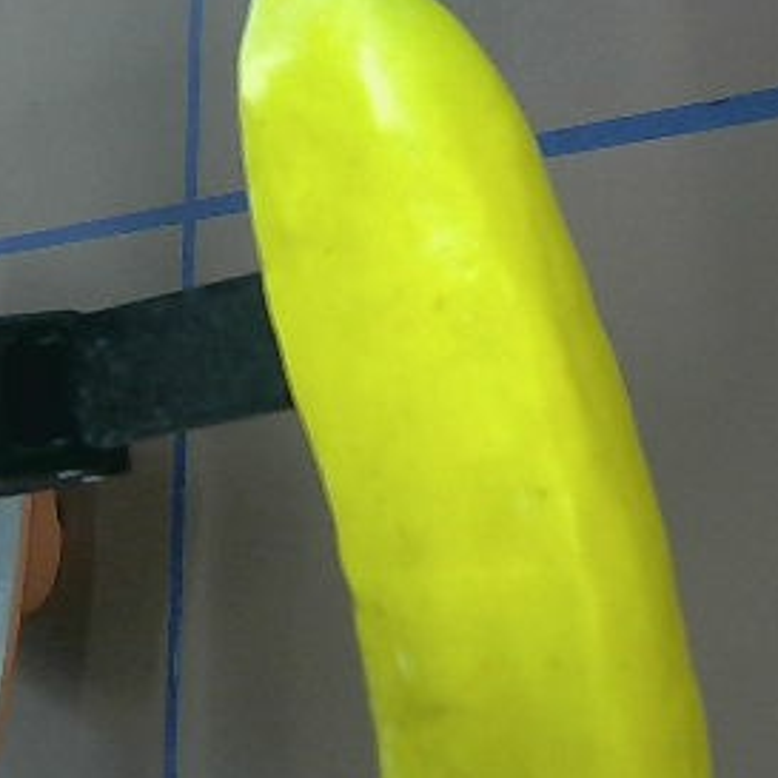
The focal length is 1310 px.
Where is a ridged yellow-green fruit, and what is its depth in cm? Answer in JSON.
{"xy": [454, 377], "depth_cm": 14.3}
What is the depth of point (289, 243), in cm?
15.6
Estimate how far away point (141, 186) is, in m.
0.692
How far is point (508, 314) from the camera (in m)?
0.144
